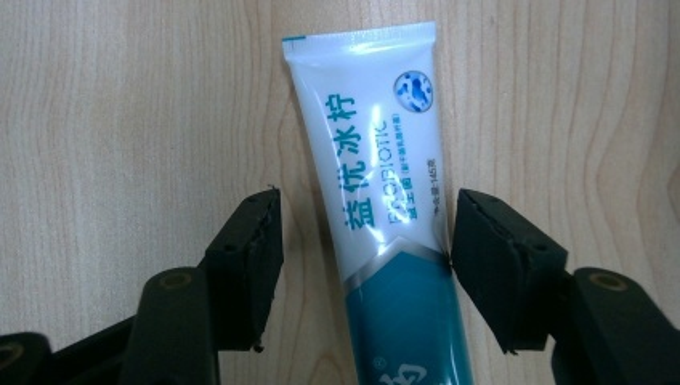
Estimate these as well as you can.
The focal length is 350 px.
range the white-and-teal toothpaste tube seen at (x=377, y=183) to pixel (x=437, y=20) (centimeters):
6
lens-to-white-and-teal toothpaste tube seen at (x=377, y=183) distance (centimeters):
9
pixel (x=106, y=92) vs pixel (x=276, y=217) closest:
pixel (x=276, y=217)
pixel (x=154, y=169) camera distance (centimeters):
11
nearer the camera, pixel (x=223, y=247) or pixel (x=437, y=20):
pixel (x=223, y=247)
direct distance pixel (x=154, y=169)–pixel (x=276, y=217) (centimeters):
5
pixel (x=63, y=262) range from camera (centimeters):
11
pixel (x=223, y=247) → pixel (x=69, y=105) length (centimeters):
8
